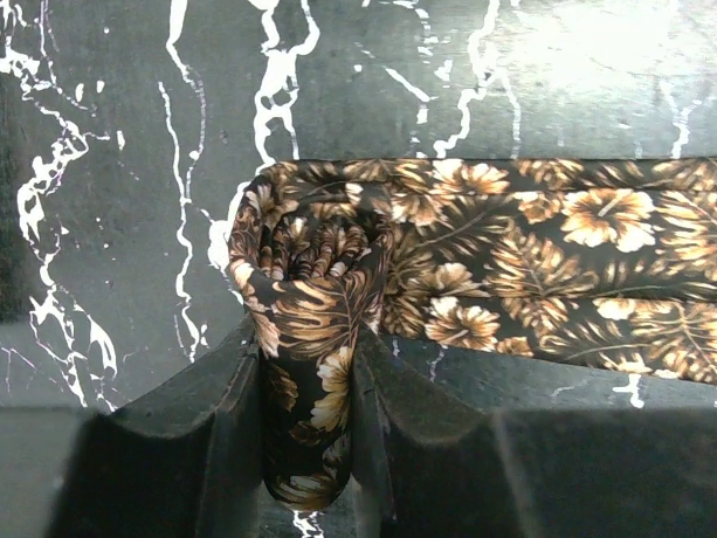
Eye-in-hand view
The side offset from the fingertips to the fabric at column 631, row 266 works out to 100 millimetres to the right.
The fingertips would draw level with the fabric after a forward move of 15 millimetres.
